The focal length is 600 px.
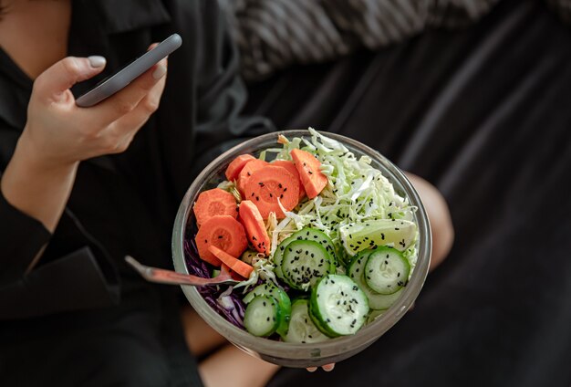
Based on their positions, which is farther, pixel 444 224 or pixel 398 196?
pixel 444 224

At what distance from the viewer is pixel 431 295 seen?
133 centimetres

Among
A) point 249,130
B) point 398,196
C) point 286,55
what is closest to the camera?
point 398,196

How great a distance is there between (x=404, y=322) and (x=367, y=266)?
2.12 feet

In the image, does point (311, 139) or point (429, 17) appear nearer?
point (311, 139)

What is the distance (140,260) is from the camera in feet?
4.11

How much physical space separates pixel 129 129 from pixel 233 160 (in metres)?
0.16

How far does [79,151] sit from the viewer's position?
0.86 metres

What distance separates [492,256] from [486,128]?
0.35 meters

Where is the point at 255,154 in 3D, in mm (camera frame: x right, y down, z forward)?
(-43, -56, 866)

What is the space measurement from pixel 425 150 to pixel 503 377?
569 millimetres

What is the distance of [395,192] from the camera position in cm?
83

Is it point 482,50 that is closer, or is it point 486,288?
point 486,288

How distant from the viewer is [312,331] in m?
0.71

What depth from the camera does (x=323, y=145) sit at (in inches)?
32.3

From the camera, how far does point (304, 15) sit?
1547mm

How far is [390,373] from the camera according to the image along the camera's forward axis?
1.24 m

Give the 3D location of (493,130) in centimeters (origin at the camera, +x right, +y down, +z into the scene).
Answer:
(53, -16, 154)

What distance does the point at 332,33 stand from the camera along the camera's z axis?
61.6 inches

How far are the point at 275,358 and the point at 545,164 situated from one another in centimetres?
103

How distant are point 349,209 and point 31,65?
64 centimetres

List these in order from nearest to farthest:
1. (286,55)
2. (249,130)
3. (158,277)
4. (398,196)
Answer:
(158,277), (398,196), (249,130), (286,55)

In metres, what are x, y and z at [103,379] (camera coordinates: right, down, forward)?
(-0.33, 0.33, 1.08)
